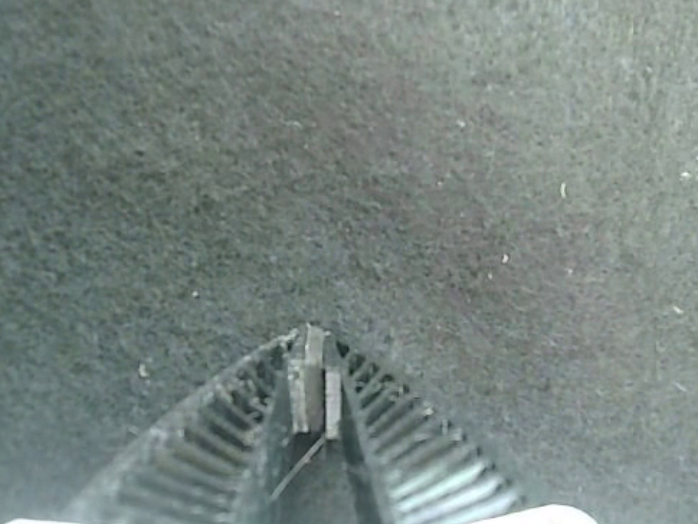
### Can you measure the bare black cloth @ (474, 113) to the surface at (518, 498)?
Straight-line distance, the bare black cloth @ (474, 113) to the surface at (518, 498): 8.0 centimetres.

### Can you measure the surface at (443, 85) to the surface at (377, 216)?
Straight-line distance, the surface at (443, 85) to the surface at (377, 216): 3.1 centimetres.

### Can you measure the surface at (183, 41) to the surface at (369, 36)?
Straight-line distance, the surface at (183, 41) to the surface at (369, 36): 3.8 centimetres.

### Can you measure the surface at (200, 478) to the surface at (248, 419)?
Straight-line distance, the surface at (200, 478) to the surface at (248, 419): 1.4 centimetres.

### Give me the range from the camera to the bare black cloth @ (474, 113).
The bare black cloth @ (474, 113) sits 14.0 centimetres from the camera.

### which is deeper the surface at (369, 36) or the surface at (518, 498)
Given the surface at (369, 36) and the surface at (518, 498), the farther one from the lens is the surface at (369, 36).

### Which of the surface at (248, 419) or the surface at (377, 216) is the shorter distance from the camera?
Of the surface at (248, 419) and the surface at (377, 216), the camera is closer to the surface at (248, 419).

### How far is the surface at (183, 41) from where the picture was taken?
From the viewpoint of this photo, the surface at (183, 41) is 13.1 centimetres away.

